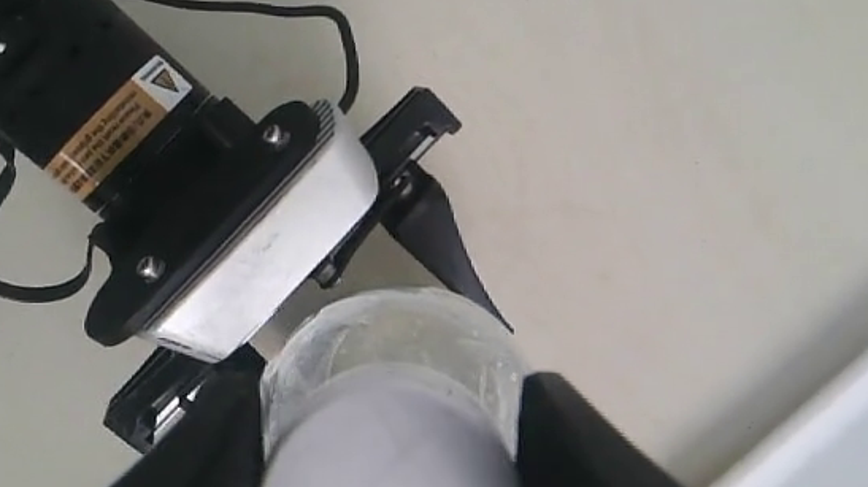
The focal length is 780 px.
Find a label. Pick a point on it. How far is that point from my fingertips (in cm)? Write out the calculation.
Where the fingertips would meet: pixel (393, 434), depth ≈ 12.0 cm
Label: pixel (157, 88), depth ≈ 25.2 cm
Ahead = object depth − fingertip depth = 25.2 − 12.0 = 13.2 cm
Right of the fingertips ≈ -7.4 cm
Down from the fingertips ≈ -7.5 cm
Straight-line distance = √(ahead² + right² + down²) = √(13.2² + (-7.4)² + (-7.5)²) = 16.9 cm
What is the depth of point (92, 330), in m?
0.203
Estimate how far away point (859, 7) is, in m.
0.349
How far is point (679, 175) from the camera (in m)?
0.346
